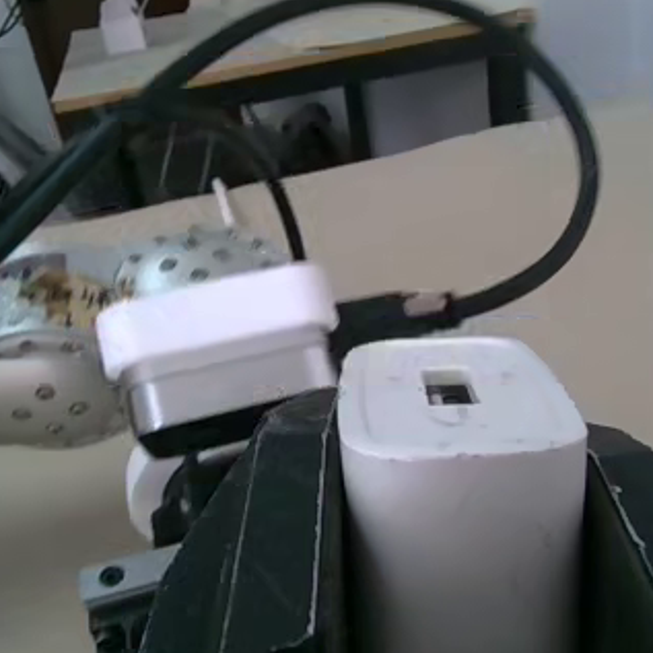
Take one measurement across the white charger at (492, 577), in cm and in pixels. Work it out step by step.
Physical size ≈ 2.0 cm
Edges: (355, 579), (579, 576)
Apparent size = √((579 - 355)² + (579 - 576)²) = 224 px
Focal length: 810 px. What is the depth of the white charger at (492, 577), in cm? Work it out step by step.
Depth = focal length × physical size / apparent size = 810 × 2.0 / 224 = 7.2 cm
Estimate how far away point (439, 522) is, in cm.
6.9
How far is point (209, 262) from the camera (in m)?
0.259
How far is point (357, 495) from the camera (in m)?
0.071
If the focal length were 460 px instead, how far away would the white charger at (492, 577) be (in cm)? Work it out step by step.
Depth = focal length × physical size / apparent size = 460 × 2.0 / 224 = 4.1 cm
